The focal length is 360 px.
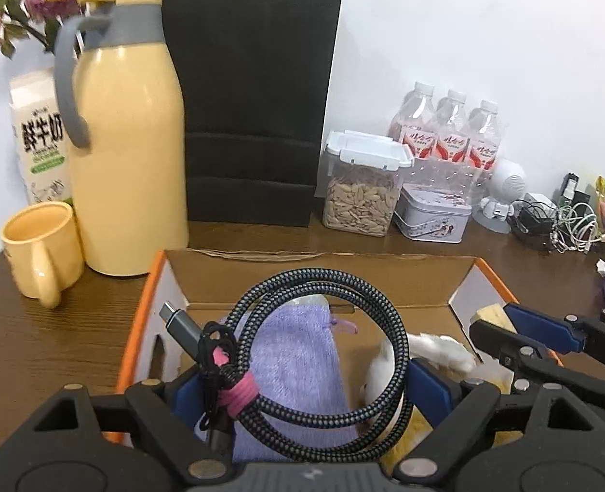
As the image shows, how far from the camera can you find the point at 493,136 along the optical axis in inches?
21.09

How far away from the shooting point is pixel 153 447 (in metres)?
0.068

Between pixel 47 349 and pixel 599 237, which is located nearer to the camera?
pixel 47 349

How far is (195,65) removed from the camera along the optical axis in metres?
0.408

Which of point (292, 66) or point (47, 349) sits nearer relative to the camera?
point (47, 349)

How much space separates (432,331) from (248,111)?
0.346 metres

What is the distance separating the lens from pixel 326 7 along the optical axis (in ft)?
1.199

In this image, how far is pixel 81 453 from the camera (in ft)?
0.175

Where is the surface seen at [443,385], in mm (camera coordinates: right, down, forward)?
(48, 47, 110)

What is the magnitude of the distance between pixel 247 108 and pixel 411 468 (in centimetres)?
45.0

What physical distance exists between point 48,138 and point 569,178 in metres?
0.931

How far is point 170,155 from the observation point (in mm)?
359

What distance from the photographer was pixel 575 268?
1.744 feet

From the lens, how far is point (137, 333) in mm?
221

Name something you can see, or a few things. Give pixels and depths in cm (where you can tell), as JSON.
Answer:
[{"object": "yellow jug", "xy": [128, 145], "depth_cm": 31.3}, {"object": "purple cloth", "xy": [293, 363], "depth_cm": 23.4}, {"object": "coiled black braided cable", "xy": [316, 367]}, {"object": "seed container", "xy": [365, 184], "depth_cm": 47.7}, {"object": "open cardboard box", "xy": [252, 268], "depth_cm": 33.2}]

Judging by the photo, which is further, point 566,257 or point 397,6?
point 566,257

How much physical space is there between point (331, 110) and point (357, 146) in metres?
0.120

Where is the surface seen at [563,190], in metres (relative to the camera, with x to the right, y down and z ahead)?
(0.562, -0.133, 0.626)
